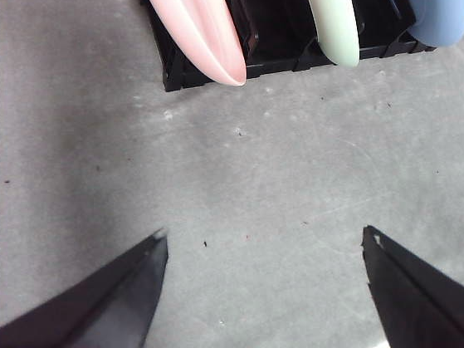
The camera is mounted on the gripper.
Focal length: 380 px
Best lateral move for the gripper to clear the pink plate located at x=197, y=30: right.
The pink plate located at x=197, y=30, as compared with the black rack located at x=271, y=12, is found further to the left in the image.
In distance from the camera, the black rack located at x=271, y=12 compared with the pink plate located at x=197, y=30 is farther.
